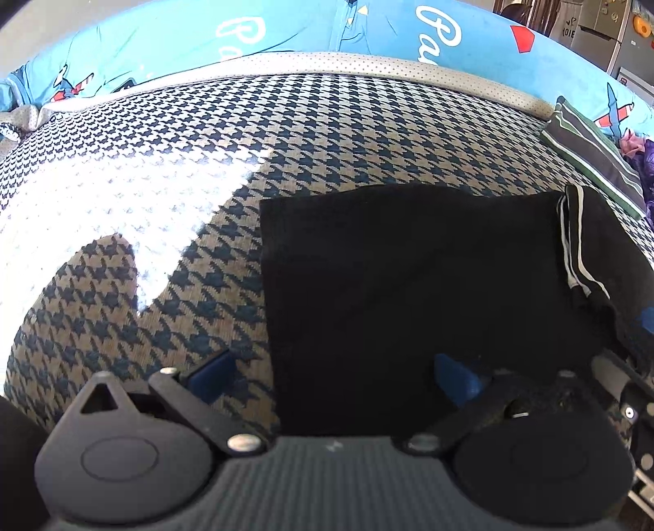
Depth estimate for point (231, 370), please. 13.2 cm
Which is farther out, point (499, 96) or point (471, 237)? point (499, 96)
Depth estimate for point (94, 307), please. 15.7 cm
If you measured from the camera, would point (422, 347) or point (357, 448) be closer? point (357, 448)
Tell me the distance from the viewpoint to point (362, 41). 36.2 cm
